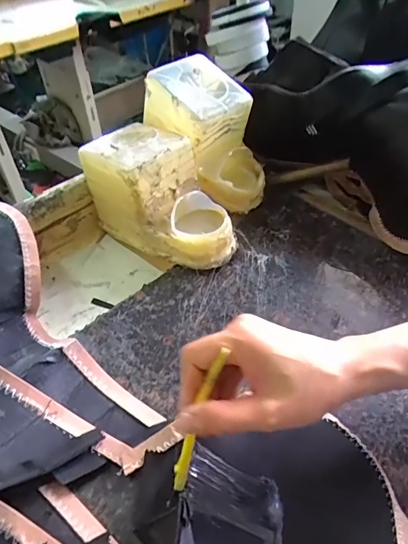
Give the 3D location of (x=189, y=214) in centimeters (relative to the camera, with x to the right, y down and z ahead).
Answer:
(-1.8, -7.3, 51.2)

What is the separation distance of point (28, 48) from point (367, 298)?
4.629 feet

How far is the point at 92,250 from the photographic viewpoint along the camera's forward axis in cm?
55.1

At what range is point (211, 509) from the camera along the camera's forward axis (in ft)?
1.021

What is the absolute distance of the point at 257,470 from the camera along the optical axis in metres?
0.327

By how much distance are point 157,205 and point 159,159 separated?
54 mm

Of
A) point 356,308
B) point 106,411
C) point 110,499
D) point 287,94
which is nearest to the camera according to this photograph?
point 110,499

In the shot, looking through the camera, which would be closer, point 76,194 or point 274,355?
point 274,355

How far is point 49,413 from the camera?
0.352 metres

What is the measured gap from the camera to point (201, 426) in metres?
0.270

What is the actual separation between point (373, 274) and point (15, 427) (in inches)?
15.46

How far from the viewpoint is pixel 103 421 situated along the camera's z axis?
35.9cm

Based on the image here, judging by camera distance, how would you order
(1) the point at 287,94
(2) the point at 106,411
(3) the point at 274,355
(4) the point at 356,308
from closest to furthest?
(3) the point at 274,355, (2) the point at 106,411, (4) the point at 356,308, (1) the point at 287,94

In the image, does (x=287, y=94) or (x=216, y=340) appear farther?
(x=287, y=94)

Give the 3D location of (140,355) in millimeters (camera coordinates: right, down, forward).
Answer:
(-65, 85, 411)

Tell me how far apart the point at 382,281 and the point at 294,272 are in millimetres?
98

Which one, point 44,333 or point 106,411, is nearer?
point 106,411

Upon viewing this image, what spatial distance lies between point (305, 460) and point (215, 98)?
42.0 cm

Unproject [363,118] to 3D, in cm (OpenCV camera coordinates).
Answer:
(19.5, -18.7, 49.7)

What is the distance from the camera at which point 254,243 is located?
52.6 centimetres

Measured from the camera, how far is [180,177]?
49.8 centimetres

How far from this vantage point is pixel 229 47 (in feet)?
2.152

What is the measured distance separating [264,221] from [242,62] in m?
0.292
